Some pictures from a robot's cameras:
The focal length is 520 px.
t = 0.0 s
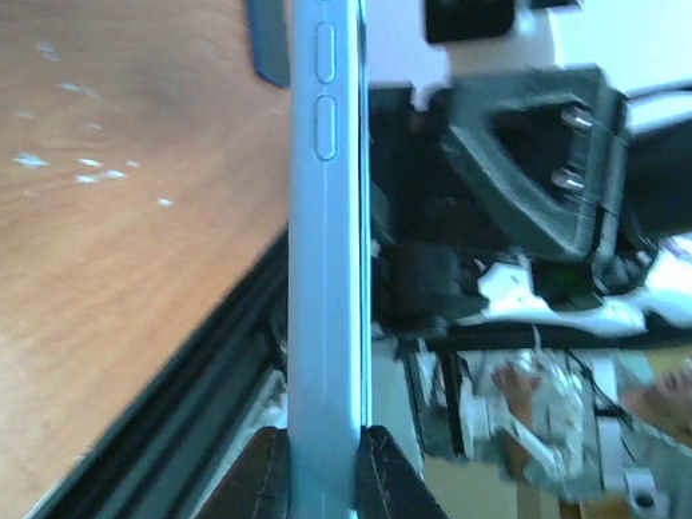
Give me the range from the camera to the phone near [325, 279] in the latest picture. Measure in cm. 8.3 cm
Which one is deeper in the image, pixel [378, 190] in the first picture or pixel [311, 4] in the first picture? pixel [378, 190] in the first picture
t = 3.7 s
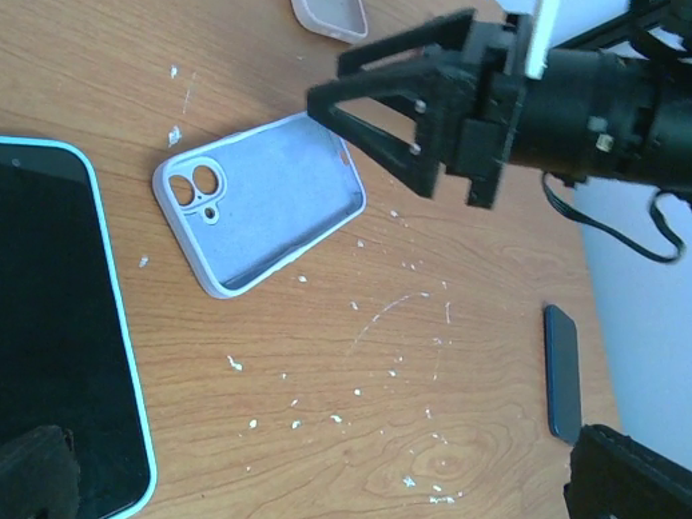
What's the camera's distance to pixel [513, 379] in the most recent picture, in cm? 50.3 cm
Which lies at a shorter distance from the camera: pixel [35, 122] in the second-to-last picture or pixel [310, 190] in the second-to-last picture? pixel [310, 190] in the second-to-last picture
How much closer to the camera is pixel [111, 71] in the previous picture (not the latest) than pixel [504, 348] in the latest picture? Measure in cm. 23.6 cm
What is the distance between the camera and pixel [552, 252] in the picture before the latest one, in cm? 17.8 cm
